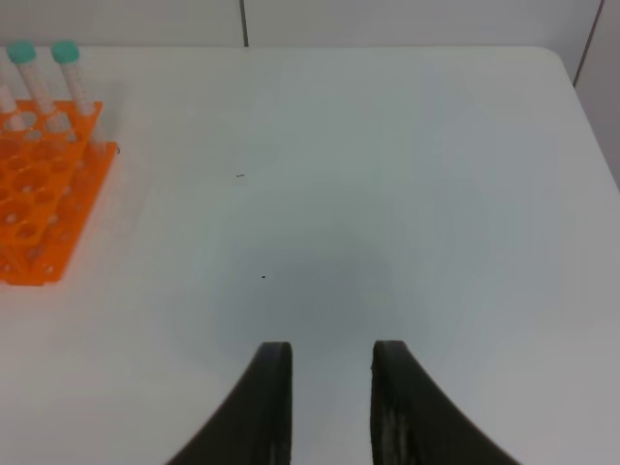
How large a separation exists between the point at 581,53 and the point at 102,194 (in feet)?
1.869

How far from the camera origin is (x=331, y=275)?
0.476 metres

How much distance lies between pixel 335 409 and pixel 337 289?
10.0 centimetres

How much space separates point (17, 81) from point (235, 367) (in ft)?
1.395

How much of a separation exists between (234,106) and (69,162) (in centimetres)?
19.4

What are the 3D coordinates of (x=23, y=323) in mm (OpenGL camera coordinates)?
(-215, -67, -445)

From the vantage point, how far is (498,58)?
2.257 ft

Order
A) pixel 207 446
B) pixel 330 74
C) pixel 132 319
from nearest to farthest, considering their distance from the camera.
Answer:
1. pixel 207 446
2. pixel 132 319
3. pixel 330 74

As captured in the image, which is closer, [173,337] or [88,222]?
[173,337]

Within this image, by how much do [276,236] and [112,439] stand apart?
40.3 cm

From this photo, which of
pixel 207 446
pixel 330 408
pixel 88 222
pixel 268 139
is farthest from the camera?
pixel 268 139

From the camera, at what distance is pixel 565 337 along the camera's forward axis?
1.443 ft

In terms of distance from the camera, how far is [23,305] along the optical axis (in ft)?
1.492

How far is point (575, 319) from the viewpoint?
45.0 centimetres

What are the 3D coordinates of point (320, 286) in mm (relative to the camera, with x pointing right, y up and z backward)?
(7, -42, -468)

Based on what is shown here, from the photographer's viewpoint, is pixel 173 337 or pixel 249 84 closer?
pixel 173 337

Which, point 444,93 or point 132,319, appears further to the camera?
point 444,93

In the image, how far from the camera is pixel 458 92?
644 mm

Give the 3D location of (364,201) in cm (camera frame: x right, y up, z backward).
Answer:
(4.8, 2.8, -53.2)

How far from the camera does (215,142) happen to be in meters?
0.585

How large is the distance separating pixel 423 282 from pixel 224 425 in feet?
1.307

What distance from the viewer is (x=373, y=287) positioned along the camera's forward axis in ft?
1.535

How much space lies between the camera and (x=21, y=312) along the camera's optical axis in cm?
45.1
